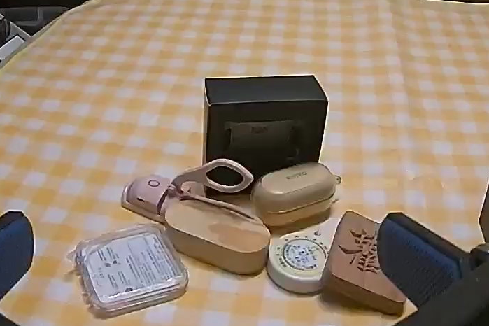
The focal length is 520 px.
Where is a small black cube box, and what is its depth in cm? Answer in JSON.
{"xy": [264, 127], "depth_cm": 45.1}
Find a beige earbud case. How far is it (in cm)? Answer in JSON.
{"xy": [292, 195], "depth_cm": 42.5}
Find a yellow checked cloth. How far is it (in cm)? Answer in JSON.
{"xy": [417, 61], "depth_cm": 66.3}
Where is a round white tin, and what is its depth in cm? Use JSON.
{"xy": [298, 261], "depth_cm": 38.2}
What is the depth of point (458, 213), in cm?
43.3
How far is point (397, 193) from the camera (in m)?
0.464
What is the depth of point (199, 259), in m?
0.404
